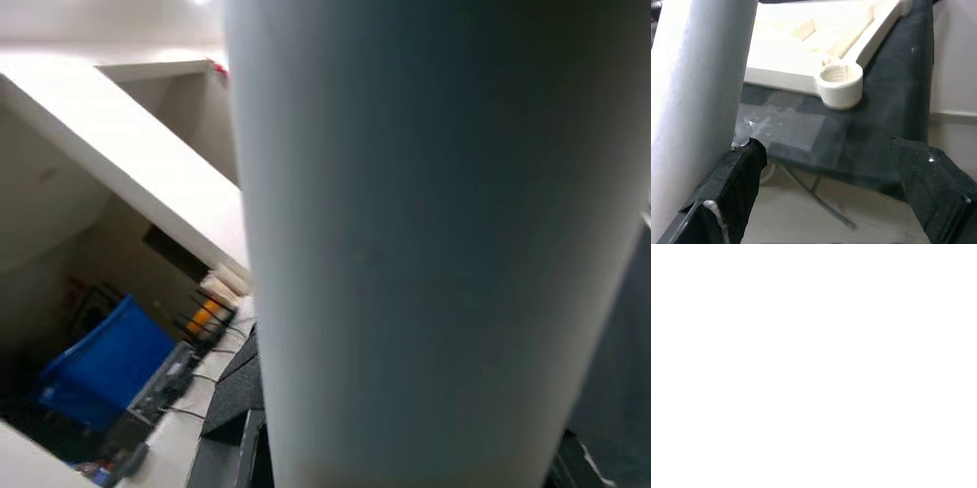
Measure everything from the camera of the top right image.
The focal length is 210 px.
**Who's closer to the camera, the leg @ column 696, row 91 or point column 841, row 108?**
the leg @ column 696, row 91

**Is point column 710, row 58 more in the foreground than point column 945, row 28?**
yep

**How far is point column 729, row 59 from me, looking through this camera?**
8.3 cm

